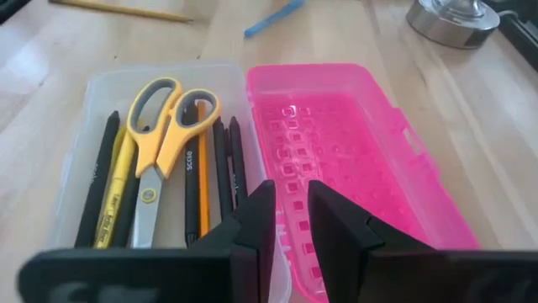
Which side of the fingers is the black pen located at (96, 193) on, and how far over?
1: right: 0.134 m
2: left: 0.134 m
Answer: 2
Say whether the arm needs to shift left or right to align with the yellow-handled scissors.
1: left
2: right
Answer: 1
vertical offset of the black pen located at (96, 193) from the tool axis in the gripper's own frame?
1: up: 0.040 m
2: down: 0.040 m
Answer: 2
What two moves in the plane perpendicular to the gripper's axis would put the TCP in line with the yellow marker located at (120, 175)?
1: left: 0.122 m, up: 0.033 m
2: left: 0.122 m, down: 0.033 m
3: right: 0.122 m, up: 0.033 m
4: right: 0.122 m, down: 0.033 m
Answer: 2
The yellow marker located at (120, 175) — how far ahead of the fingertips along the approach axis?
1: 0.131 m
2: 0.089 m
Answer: 2
